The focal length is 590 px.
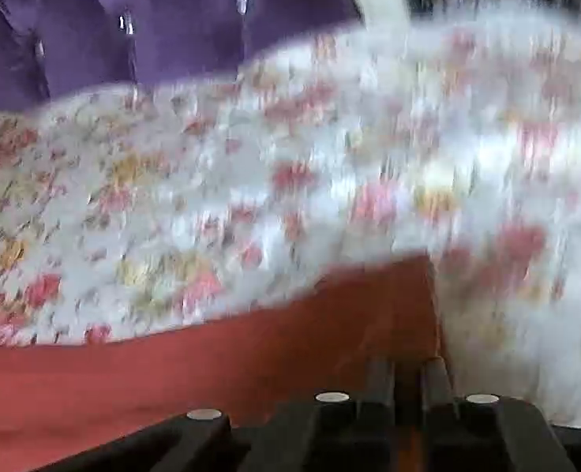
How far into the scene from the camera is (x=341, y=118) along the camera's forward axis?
371mm

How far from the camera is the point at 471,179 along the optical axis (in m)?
0.289

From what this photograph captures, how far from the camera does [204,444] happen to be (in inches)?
3.19

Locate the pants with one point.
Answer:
(88, 390)

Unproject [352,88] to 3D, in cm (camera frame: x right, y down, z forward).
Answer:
(4.1, -10.4, 40.3)

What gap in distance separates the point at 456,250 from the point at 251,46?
29.1 cm

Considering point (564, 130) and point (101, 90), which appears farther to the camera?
point (101, 90)

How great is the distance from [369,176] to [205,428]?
0.776 feet

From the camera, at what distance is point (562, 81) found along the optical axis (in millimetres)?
352

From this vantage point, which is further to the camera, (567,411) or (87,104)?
(87,104)

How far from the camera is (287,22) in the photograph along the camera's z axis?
18.14 inches

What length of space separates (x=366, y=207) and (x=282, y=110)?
13.5cm

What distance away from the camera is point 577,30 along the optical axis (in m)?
0.425

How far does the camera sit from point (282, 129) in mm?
376

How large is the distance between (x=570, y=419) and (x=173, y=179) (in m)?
0.260

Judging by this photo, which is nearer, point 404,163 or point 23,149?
point 404,163

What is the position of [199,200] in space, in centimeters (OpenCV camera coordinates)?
(-5.1, -1.9, 32.7)

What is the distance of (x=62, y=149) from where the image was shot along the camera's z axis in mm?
426
